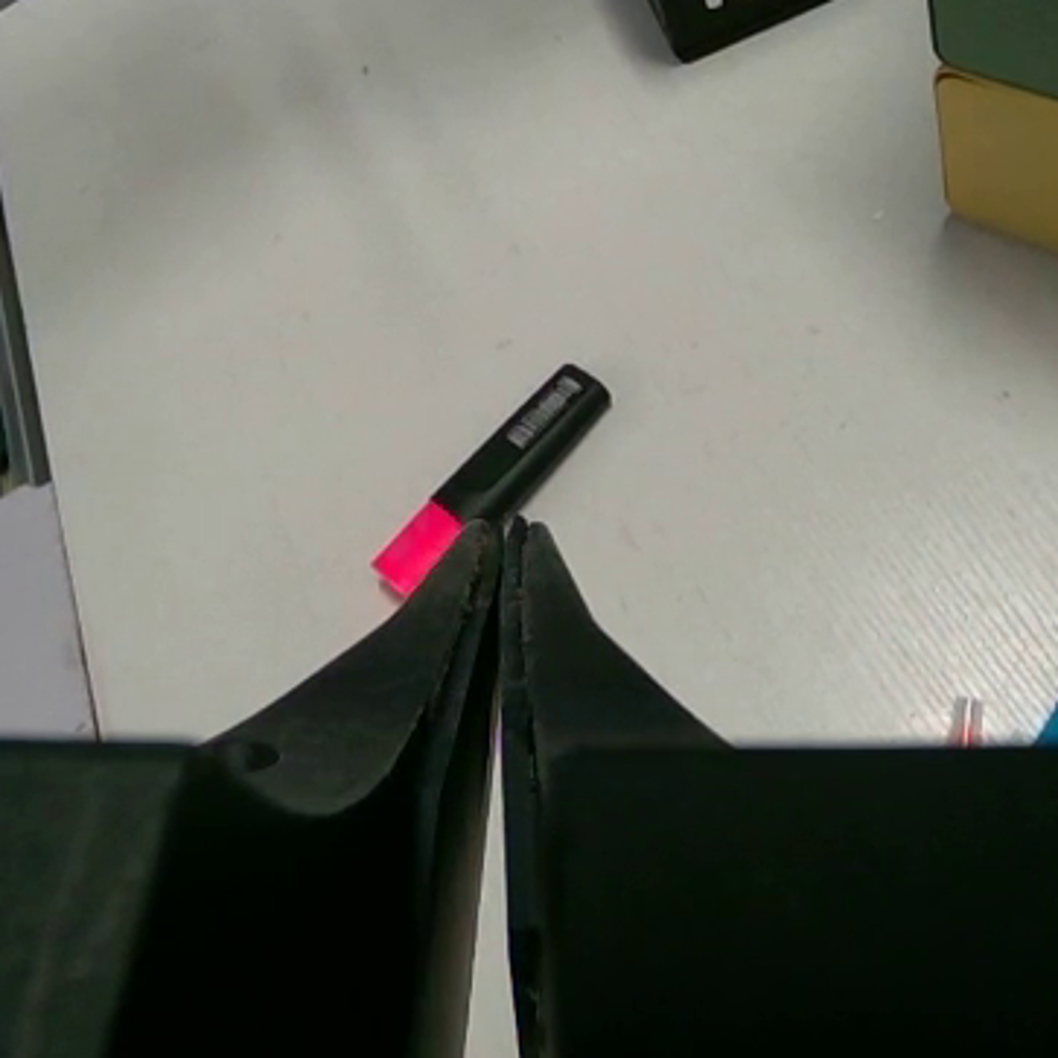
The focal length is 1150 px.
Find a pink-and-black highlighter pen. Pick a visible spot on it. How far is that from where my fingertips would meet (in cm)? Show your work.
Where the fingertips would meet: pixel (506, 549), depth ≈ 14.9 cm
Pink-and-black highlighter pen: pixel (526, 450), depth ≈ 41.1 cm
Forward = object depth - fingertip depth = 41.1 - 14.9 = 26.2 cm
Right of the fingertips ≈ -0.4 cm
Down from the fingertips ≈ -0.7 cm
Total distance = √(forward² + right² + down²) = √(26.2² + (-0.4)² + (-0.7)²) = 26.2 cm
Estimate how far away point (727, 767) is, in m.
0.033
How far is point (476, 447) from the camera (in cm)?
43.7
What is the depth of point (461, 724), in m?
0.085
